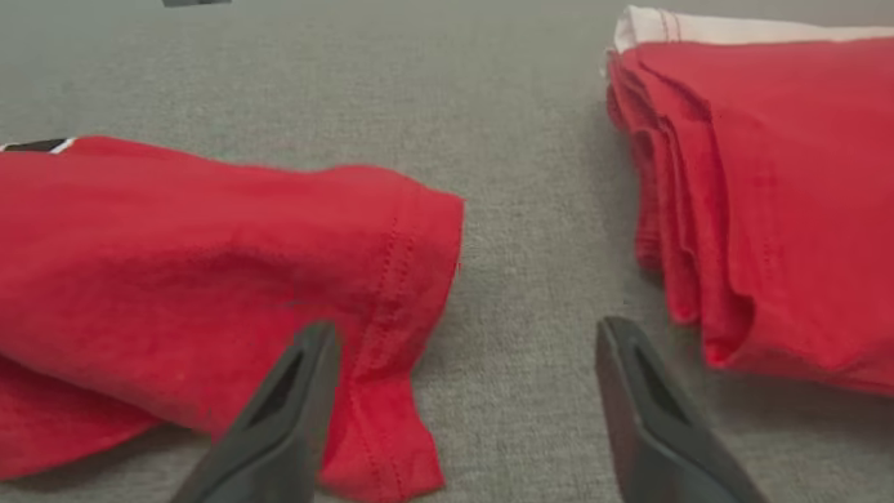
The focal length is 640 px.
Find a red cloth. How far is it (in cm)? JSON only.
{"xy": [124, 266], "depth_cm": 14.1}
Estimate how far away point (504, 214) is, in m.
0.225
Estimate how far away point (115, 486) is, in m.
0.165
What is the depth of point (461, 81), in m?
0.292
